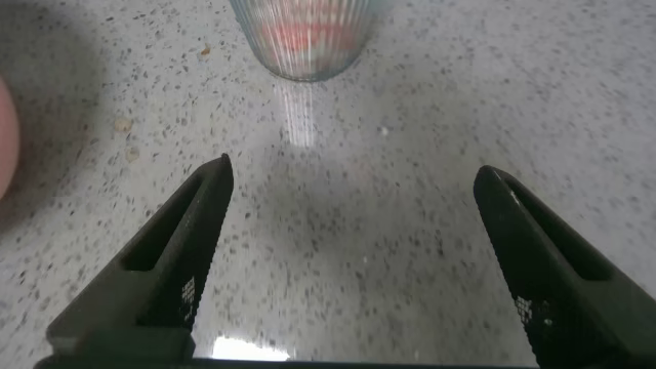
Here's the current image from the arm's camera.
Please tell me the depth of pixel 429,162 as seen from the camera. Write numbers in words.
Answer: Seven inches
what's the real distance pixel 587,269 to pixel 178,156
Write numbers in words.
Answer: Seven inches
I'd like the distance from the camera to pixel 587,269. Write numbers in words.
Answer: Three inches
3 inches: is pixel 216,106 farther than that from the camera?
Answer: Yep
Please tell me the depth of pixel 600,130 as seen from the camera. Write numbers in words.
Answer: Eight inches
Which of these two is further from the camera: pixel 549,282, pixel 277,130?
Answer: Pixel 277,130
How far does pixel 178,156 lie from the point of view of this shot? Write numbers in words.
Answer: Seven inches
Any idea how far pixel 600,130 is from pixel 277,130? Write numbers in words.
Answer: Seven inches
